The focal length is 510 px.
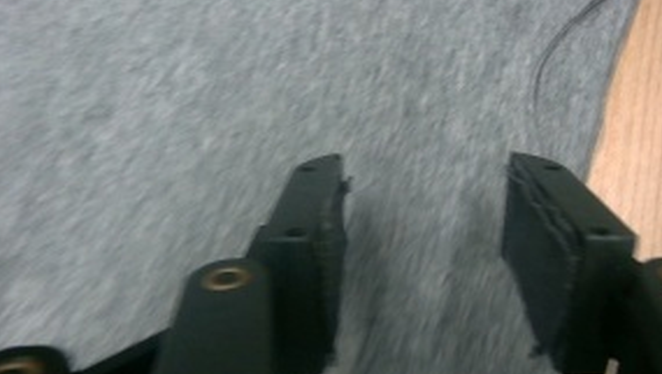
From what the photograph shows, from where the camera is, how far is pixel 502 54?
12.0 cm

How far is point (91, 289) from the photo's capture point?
107 mm

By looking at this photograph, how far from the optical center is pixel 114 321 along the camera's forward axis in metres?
0.10

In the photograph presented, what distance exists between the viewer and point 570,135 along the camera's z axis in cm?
10.8

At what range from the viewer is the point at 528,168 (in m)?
0.09

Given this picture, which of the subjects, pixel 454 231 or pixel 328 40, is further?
pixel 328 40

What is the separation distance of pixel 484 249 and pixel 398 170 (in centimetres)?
2.5

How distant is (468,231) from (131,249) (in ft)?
0.24

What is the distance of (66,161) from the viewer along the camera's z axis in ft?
0.41

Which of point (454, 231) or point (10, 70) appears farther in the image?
point (10, 70)

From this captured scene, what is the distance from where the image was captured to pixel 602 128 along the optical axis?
0.11m

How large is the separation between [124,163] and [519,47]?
0.319 ft

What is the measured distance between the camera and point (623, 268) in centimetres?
6.6

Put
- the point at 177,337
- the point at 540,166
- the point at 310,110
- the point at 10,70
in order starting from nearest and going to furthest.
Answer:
the point at 177,337 → the point at 540,166 → the point at 310,110 → the point at 10,70

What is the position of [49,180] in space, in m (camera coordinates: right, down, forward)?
(-0.065, -0.001, 0.125)

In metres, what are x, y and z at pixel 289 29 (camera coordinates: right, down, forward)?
(-0.010, -0.039, 0.129)

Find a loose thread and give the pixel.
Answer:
(595,1)

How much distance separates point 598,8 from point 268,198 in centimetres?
10.0
